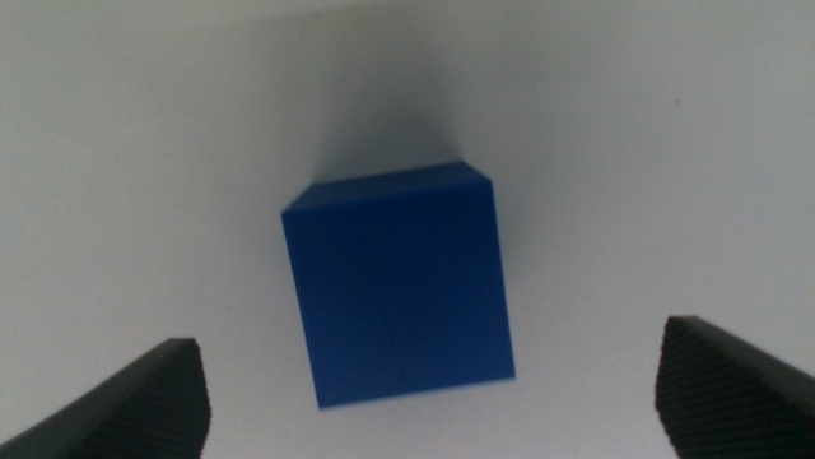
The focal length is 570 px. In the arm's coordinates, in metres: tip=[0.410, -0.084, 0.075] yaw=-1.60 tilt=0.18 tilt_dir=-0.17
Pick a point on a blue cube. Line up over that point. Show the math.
Blue cube: pixel (401, 293)
Where the gripper would land: (426, 332)
Offset right in the image ≈ -0.005 m
Offset up in the image ≈ 0.010 m
Image right, in the arm's axes = (cos(yaw), sin(yaw)) = (cos(-1.60), sin(-1.60)) = (-0.029, -1.000)
Image up, in the arm's axes = (-sin(yaw), cos(yaw)) = (1.000, -0.029)
Move = offset right × image right + offset up × image up = -0.005 × (-0.029, -1.000) + 0.010 × (1.000, -0.029) = (0.010, 0.005) m
New position = tip + move = (0.410, -0.084) + (0.010, 0.005) = (0.420, -0.079) m
Length of the move = √(0.010² + 0.005²) = 0.011 m
Lined up before moving (within 0.02 m)? 0.011 < 0.02, so yes
